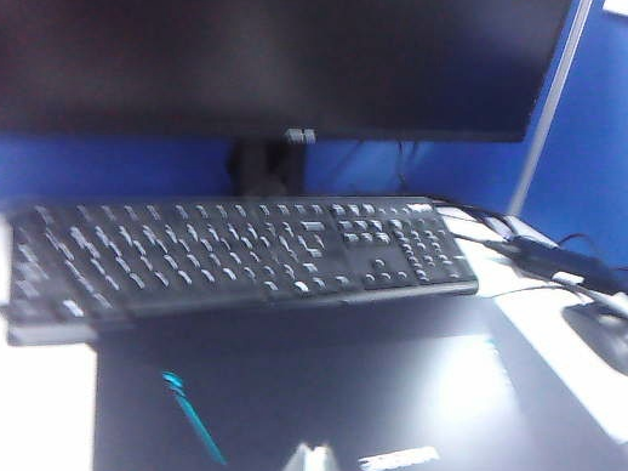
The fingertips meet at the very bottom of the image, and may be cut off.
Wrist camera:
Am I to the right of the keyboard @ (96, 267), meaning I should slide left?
Yes

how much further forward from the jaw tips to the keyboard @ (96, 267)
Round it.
That'd be 32 centimeters.

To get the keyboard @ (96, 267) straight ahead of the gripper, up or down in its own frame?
Move the gripper down.

